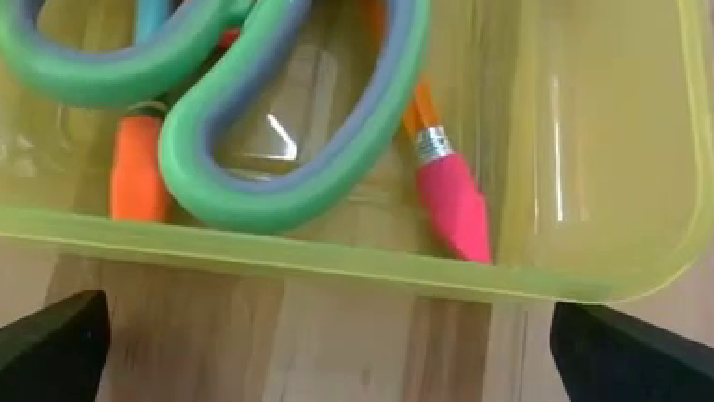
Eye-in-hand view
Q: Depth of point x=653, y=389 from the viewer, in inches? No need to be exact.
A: 3 in
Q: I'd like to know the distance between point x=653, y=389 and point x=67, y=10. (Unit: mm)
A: 130 mm
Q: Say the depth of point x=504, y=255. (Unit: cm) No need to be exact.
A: 14 cm
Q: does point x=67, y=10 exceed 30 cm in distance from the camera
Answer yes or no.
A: no
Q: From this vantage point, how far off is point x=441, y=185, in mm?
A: 131 mm
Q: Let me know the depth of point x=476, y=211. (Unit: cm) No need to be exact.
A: 13 cm
